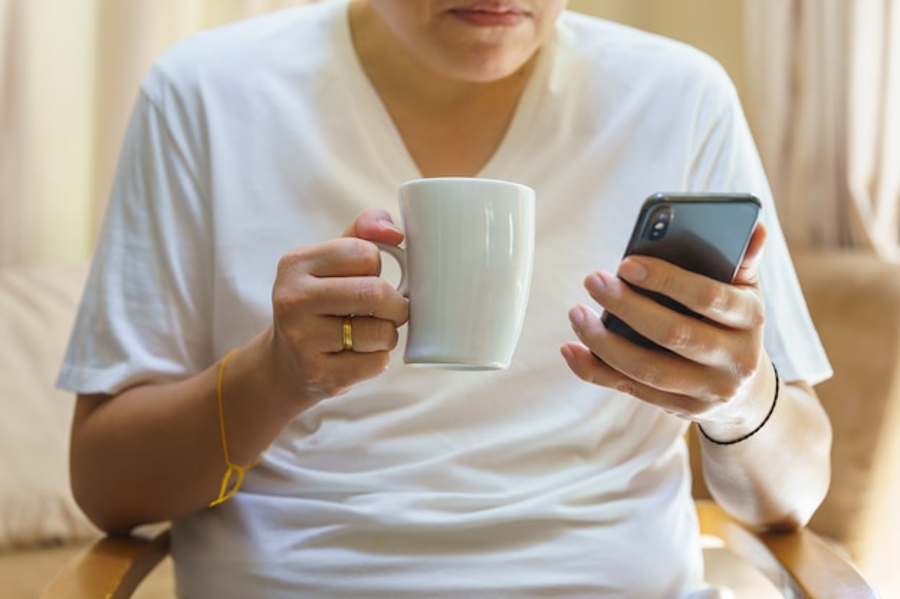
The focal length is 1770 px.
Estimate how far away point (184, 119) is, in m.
1.24
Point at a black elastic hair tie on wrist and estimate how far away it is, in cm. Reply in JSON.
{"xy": [756, 428], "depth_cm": 110.8}
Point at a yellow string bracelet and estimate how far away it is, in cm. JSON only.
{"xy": [225, 447], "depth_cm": 114.7}
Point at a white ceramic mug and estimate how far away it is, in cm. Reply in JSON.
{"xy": [465, 270], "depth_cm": 97.9}
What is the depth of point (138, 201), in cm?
122.1
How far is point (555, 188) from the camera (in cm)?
123.0
